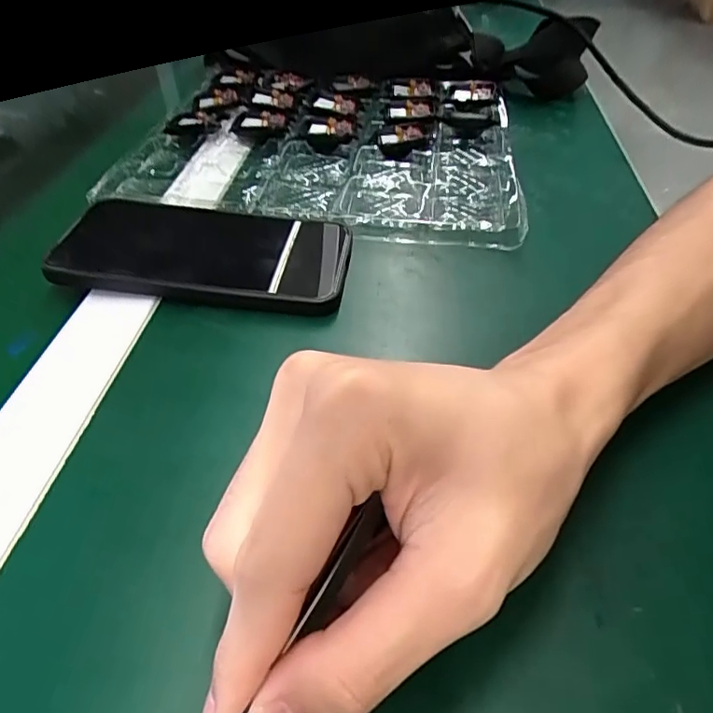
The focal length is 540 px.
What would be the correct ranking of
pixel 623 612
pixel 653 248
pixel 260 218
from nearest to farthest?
pixel 623 612
pixel 653 248
pixel 260 218

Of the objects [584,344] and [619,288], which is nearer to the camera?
[584,344]

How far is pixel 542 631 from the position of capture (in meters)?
0.18

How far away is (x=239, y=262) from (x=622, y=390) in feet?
0.68

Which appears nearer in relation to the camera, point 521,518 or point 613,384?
point 521,518

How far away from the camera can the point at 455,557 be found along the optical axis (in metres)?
0.14

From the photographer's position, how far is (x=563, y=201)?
409mm

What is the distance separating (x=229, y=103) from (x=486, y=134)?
224mm

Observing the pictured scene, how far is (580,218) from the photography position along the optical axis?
42.8cm

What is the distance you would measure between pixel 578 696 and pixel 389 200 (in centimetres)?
30.2

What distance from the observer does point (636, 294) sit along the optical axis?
0.22m

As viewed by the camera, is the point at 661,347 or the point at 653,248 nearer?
the point at 661,347

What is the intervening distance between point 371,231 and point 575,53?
0.33 m

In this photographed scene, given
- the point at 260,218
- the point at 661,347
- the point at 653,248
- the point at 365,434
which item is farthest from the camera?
the point at 260,218

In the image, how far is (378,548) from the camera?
168 millimetres

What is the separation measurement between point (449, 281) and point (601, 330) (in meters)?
0.12

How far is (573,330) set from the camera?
8.39 inches

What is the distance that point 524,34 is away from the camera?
56.4 cm

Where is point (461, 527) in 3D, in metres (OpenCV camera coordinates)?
(0.028, 0.045, 0.143)

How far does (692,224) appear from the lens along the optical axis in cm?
26.0

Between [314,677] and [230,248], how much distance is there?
23.7cm

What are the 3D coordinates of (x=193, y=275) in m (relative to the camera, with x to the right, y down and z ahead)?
(-0.088, -0.044, 0.294)

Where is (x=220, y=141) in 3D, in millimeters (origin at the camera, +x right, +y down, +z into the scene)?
(-108, -172, 434)
